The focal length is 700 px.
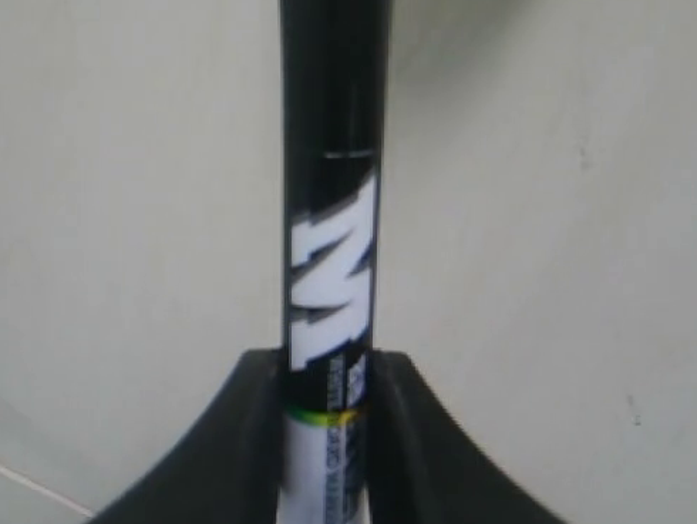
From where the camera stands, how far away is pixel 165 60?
0.27 metres

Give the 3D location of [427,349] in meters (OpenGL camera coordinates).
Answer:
(0.035, -0.038, -0.313)

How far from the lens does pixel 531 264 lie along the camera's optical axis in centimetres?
27.6

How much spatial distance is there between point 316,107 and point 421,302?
22.5cm

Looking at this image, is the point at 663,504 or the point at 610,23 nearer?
the point at 610,23

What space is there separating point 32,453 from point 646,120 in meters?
0.40

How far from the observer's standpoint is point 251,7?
0.25 meters

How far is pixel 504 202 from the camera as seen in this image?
0.27 metres

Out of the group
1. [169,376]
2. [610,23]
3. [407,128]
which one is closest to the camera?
[610,23]

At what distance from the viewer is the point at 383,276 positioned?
299 mm

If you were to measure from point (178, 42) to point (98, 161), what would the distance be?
0.243 ft

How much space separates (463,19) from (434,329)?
0.13 m

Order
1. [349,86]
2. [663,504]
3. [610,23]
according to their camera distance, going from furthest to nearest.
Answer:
1. [663,504]
2. [610,23]
3. [349,86]

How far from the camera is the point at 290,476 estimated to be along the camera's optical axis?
106 mm

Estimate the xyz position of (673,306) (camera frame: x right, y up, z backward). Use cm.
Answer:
(12.1, -1.6, -26.9)

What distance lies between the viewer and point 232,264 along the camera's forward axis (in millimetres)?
319

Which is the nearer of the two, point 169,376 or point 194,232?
point 194,232

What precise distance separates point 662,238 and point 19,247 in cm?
29.6

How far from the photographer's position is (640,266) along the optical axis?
264 mm

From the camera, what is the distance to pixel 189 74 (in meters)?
0.27

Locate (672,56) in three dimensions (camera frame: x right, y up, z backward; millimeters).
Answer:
(102, 65, -224)

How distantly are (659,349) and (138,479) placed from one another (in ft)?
0.99

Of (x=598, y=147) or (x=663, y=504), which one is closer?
(x=598, y=147)
